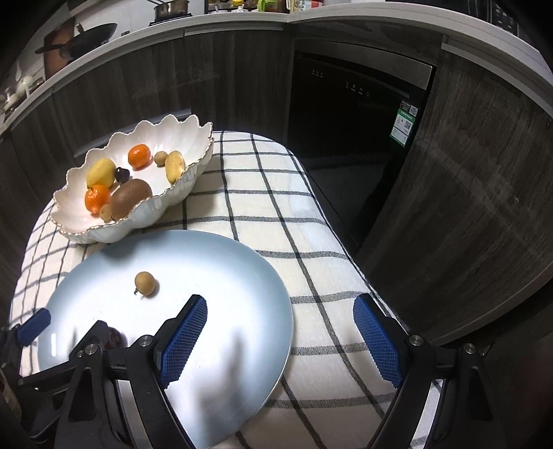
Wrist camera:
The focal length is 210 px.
Quick one: depth of point (x=398, y=221)? -> 0.408 m
Out of point (x=393, y=77) and point (x=140, y=329), which one is the farther away? -> point (x=393, y=77)
Compared with point (x=413, y=289), is point (x=334, y=99) farther from the camera? -> yep
Which is at a greater distance from the camera, point (x=329, y=309) or point (x=190, y=126)? -> point (x=190, y=126)
